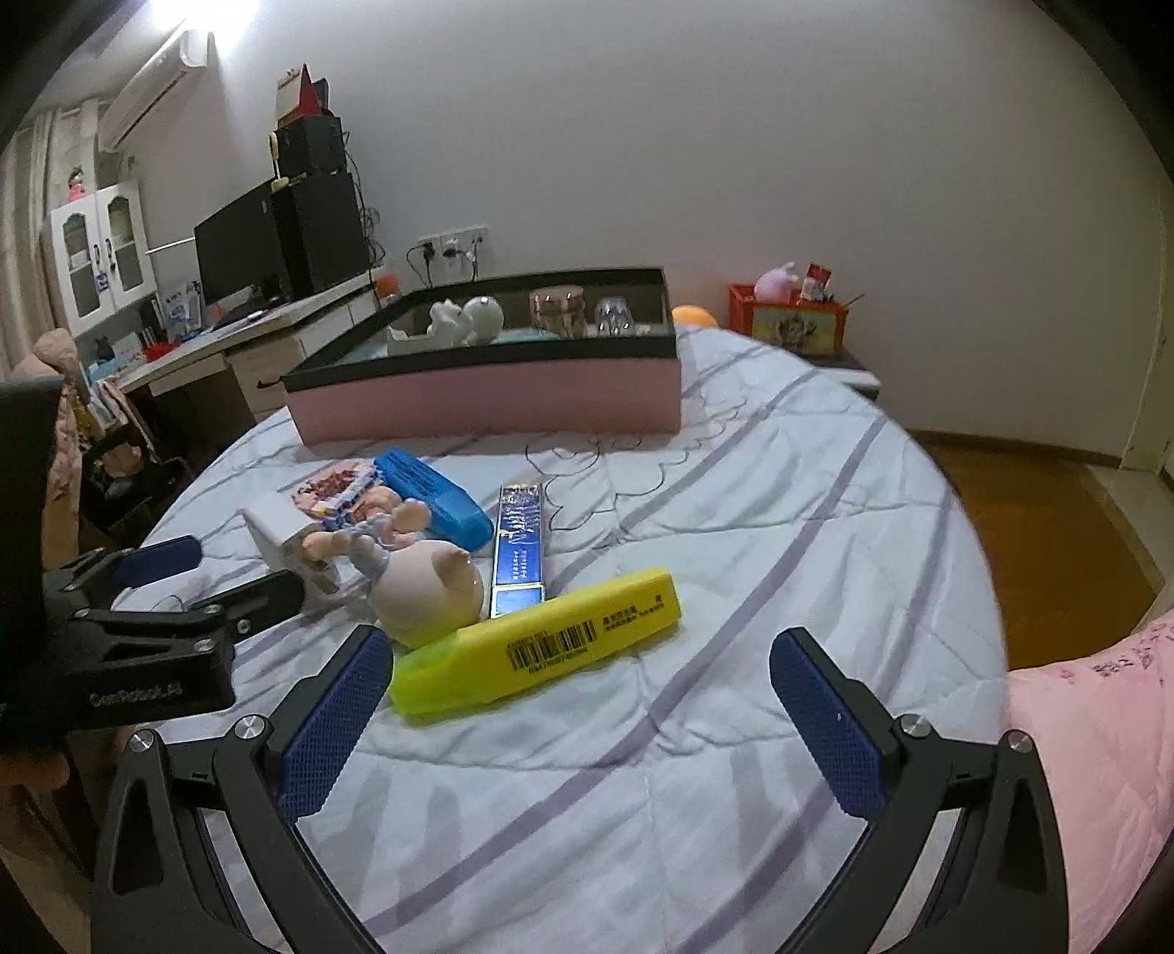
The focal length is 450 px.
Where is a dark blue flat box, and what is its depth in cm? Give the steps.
Location: (519, 544)
Edge pixels: (494, 551), (543, 551)
Size in pixels = 543 − 494 = 49 px
Physical size ≈ 1.9 cm
Depth = focal length × physical size ÷ size in pixels = 450 × 1.9 ÷ 49 = 17.4 cm
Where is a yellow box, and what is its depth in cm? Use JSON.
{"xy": [544, 646], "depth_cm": 13.6}
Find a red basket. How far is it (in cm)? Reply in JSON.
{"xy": [789, 320], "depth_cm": 105.9}
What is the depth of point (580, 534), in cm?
19.4
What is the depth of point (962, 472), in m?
1.25
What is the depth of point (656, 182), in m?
1.04
